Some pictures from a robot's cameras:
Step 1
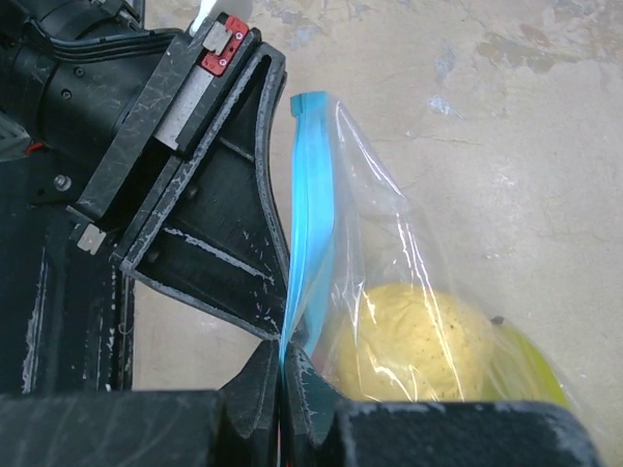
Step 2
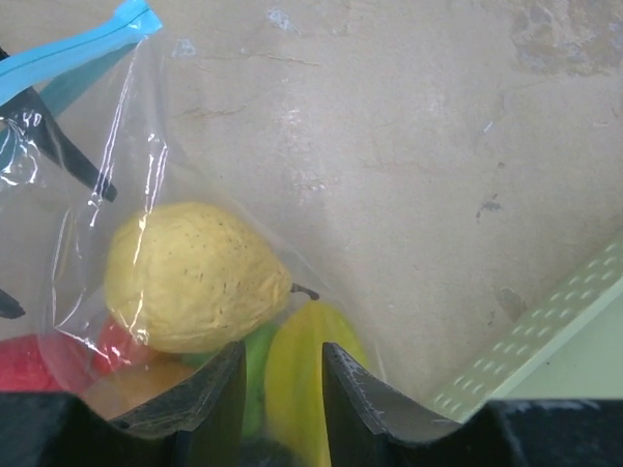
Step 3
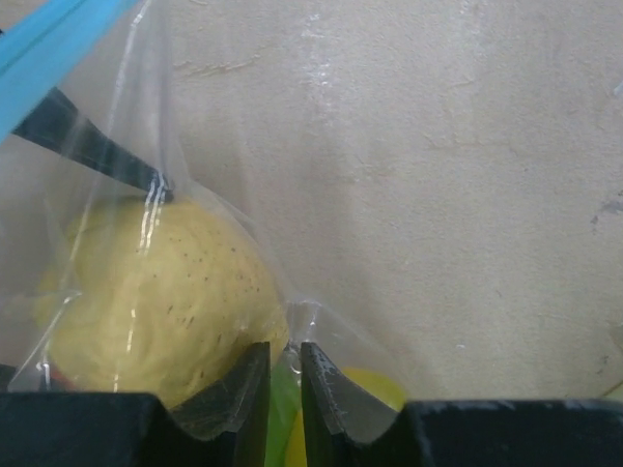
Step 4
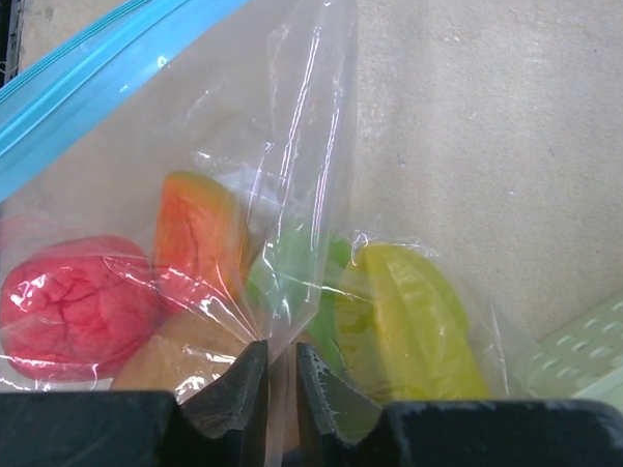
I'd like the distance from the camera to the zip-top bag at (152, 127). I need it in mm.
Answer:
257 millimetres
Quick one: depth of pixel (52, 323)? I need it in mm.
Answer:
171 millimetres
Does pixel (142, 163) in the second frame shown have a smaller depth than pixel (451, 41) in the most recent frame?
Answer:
no
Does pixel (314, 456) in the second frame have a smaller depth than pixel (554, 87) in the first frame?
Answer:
yes
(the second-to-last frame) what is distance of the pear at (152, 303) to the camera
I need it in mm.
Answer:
126 millimetres
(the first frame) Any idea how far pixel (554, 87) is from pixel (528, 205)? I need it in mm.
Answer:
100 millimetres
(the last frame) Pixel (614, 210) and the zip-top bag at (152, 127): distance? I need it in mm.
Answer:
253 millimetres
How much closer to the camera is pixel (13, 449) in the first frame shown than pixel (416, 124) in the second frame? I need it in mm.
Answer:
273 millimetres
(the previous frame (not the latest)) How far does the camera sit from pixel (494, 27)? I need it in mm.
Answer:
205 millimetres
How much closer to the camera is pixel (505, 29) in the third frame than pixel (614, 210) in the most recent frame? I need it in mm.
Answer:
32 millimetres
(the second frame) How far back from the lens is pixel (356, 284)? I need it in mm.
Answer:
288 millimetres
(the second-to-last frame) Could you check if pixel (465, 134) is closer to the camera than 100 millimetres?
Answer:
no
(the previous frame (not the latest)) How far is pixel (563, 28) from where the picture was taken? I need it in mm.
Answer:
204 millimetres
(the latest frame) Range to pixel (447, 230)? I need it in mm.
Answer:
244 millimetres
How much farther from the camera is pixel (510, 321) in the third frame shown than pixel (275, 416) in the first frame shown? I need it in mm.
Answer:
128 millimetres
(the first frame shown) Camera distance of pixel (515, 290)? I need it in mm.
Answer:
303 millimetres
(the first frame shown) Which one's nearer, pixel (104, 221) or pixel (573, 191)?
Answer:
pixel (104, 221)
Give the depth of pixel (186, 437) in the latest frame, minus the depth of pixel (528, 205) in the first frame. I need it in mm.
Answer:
-279 millimetres
